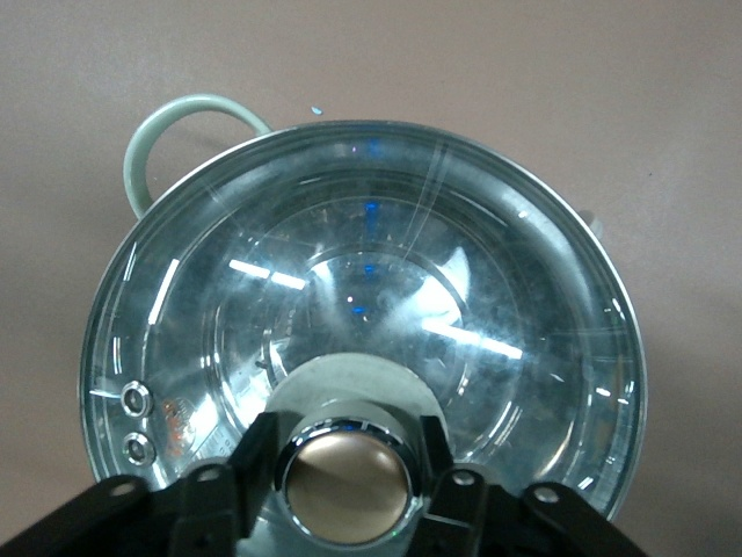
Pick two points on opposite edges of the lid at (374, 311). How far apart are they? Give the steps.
Actual size ≈ 22.5 cm
Edges: (97, 294), (635, 327)
Size in pixels = √((635 − 97)² + (327 − 294)²) = 539 px
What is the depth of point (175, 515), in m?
0.11
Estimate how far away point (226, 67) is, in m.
0.30
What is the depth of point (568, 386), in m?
0.21
